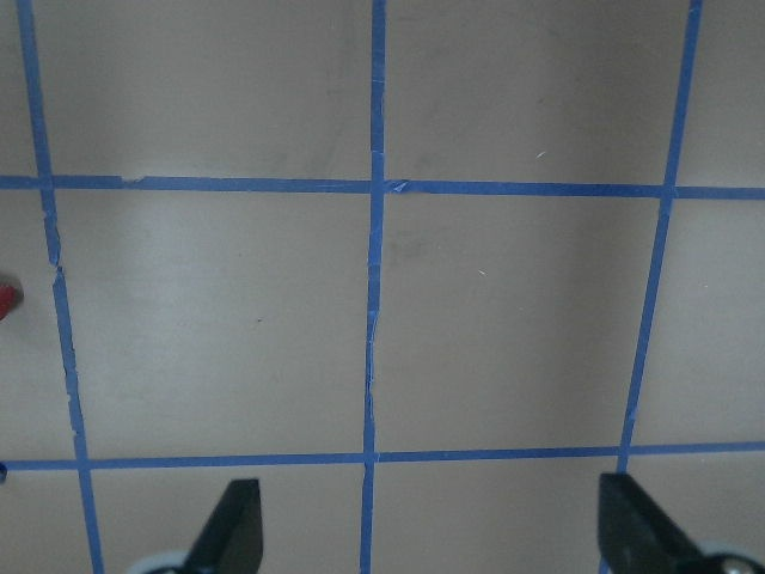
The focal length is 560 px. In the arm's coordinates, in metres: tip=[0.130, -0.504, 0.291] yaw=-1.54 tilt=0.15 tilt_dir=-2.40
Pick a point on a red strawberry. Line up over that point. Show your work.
Red strawberry: at (6, 292)
Spot straight below the gripper: (367, 284)
Gap right in the image ≈ -0.270 m
Gap up in the image ≈ 0.007 m
Image right, in the arm's axes = (cos(yaw), sin(yaw)) = (cos(-1.54), sin(-1.54)) = (0.031, -1.000)
Image up, in the arm's axes = (-sin(yaw), cos(yaw)) = (1.000, 0.031)
Move = gap right × image right + gap up × image up = -0.270 × (0.031, -1.000) + 0.007 × (1.000, 0.031) = (-0.001, 0.270) m
Target = tip + move = (0.130, -0.504) + (-0.001, 0.270) = (0.129, -0.234) m
Length of the move = √((-0.001)² + 0.270²) = 0.270 m
Lined up to begin with (within 0.02 m)? 0.270 ≥ 0.02, so no
